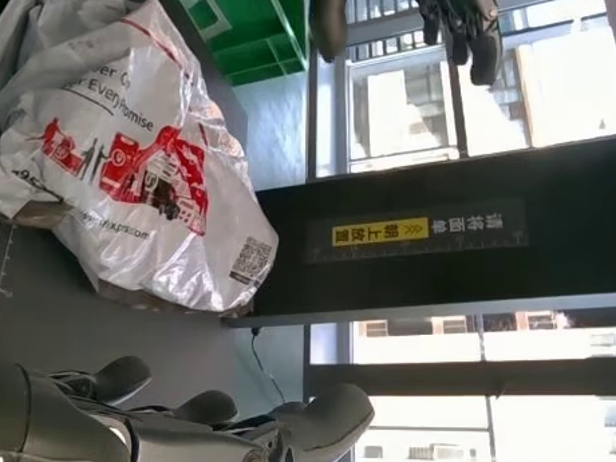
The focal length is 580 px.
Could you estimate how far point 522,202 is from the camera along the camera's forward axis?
1.816 ft

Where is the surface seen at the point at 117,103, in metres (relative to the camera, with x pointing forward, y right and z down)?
(0.301, -0.103, -0.069)

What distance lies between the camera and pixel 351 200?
602 millimetres

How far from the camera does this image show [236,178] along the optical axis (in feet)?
1.536

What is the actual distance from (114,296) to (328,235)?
252 millimetres

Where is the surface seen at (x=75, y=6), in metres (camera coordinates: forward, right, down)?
(0.295, -0.124, -0.120)

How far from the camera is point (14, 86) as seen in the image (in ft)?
0.927

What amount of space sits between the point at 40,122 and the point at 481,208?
41.0 cm

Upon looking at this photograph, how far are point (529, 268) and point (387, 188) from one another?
15.0 cm

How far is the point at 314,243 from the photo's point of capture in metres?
0.591

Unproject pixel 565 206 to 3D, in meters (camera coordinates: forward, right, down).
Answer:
(0.542, 0.220, -0.020)

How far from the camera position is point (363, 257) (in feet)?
1.875

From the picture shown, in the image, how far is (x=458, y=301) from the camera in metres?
0.532

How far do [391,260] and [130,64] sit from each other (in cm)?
33.2

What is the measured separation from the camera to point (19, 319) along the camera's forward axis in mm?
305

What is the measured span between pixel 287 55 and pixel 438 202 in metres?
0.272

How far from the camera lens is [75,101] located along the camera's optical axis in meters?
0.280

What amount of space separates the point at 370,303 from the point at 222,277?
15.3cm
